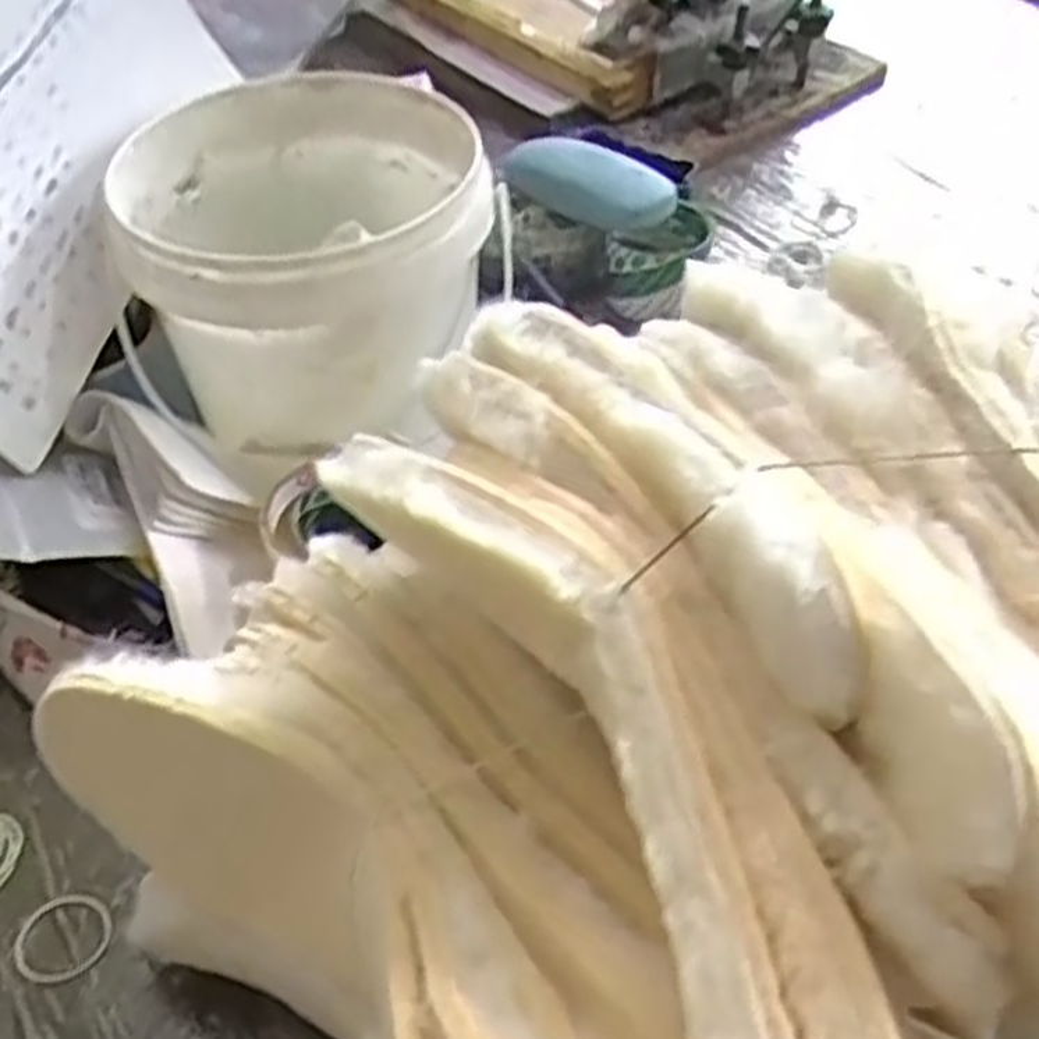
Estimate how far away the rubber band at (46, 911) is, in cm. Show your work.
Edge pixels: (14, 941), (111, 940)
Physical span ≈ 4.5 cm
Span in the image = √((111 − 14)² + (941 − 940)²) = 97 px
Focal length ≈ 1060 px
Depth = focal length × physical span / span in the image = 1060 × 4.5 / 97 = 49.2 cm
